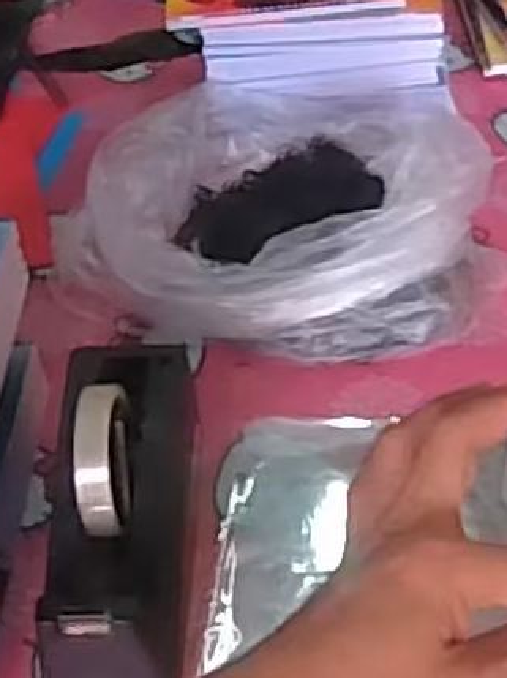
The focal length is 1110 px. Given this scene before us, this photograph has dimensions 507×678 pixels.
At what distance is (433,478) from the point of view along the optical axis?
1.303 feet

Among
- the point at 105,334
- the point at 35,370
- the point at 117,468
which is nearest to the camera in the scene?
the point at 117,468

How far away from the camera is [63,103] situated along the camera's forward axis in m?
1.103

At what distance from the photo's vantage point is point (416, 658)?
35.8 cm

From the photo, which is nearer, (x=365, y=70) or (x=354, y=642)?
(x=354, y=642)

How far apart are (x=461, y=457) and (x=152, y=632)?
0.306 metres

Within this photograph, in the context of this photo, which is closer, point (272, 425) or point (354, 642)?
point (354, 642)

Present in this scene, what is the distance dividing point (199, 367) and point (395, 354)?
14.5 cm

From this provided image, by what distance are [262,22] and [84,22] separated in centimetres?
35.3

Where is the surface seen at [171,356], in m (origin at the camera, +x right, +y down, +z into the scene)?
(-0.053, 0.011, 0.722)

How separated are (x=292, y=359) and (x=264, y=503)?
0.455 ft

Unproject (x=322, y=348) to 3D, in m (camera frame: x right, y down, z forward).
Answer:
(0.051, 0.006, 0.810)

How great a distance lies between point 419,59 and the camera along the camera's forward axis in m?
0.931

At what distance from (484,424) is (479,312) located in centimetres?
43.9

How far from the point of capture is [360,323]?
80.8 cm

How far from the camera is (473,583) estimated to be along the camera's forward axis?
36.7 cm

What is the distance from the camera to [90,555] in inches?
25.03

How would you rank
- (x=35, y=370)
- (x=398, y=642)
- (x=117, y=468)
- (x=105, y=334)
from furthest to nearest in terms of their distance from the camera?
(x=105, y=334) > (x=35, y=370) > (x=117, y=468) > (x=398, y=642)

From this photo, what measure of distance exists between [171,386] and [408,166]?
24.0 centimetres

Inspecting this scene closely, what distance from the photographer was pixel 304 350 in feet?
2.672

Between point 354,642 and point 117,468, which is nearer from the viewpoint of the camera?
point 354,642

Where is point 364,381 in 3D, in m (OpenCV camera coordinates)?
(0.082, 0.031, 0.827)

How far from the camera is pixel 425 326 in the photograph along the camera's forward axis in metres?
0.809
